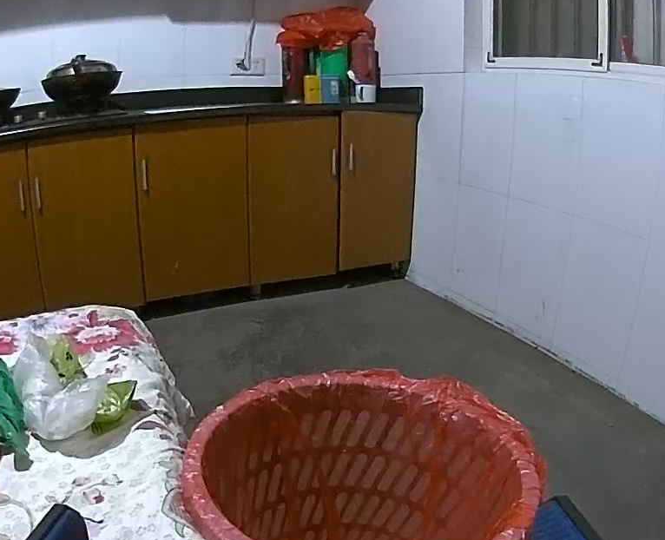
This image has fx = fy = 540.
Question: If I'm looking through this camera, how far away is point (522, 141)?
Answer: approximately 174.2 cm

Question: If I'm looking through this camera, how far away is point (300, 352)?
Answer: approximately 171.8 cm

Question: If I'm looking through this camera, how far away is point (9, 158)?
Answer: approximately 153.2 cm

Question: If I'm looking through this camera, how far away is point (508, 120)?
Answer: approximately 178.4 cm

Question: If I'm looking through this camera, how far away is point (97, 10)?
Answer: approximately 199.4 cm

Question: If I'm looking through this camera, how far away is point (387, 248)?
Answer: approximately 233.7 cm

